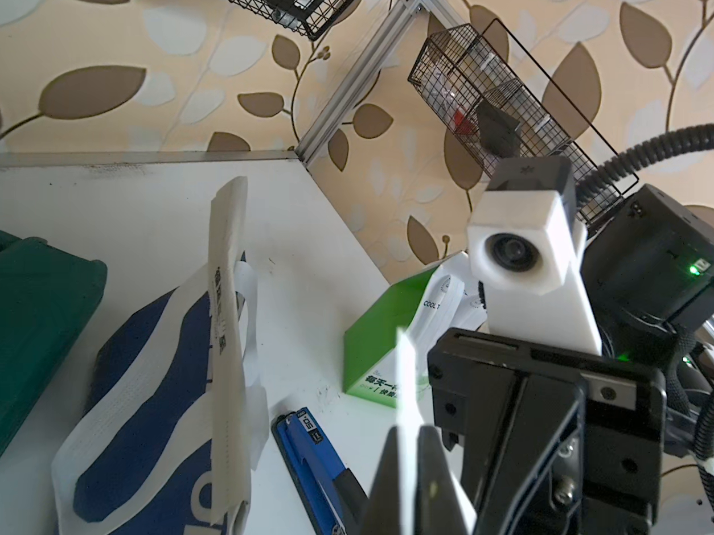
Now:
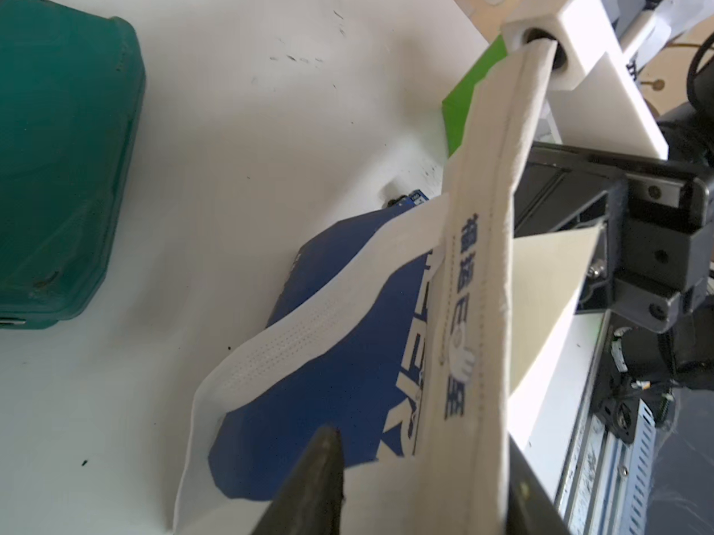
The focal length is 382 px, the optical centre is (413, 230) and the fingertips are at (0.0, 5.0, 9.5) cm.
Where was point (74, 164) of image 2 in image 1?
[17, 367]
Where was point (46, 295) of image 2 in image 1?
out of view
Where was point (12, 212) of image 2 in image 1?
out of view
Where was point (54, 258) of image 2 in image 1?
out of view
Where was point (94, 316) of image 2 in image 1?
out of view
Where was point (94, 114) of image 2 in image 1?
[49, 329]
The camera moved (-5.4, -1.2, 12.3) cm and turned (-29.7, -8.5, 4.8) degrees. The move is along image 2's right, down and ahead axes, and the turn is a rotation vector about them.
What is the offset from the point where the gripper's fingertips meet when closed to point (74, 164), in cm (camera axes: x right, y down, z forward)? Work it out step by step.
Same point in image 1: (17, 367)
Lens distortion: small, but non-square pixels can throw off triangulation
Estimated depth ≈ 21.7 cm
Right of the camera ≈ -19.4 cm
Down from the camera ≈ -3.5 cm
Offset = (right, down, depth) − fingertips = (-19.4, -3.5, 21.7) − (0.0, 5.0, 9.5) = (-19.4, -8.5, 12.2) cm
Is that point where the fingertips would close? no
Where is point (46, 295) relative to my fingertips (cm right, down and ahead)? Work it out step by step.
Same point in image 1: out of view, so can't triangulate
Estimated depth ≈ 19.5 cm
Right of the camera ≈ -18.8 cm
Down from the camera ≈ 3.1 cm
Offset = (right, down, depth) − fingertips = (-18.8, 3.1, 19.5) − (0.0, 5.0, 9.5) = (-18.8, -1.9, 10.0) cm
Is that point where the fingertips would close? no
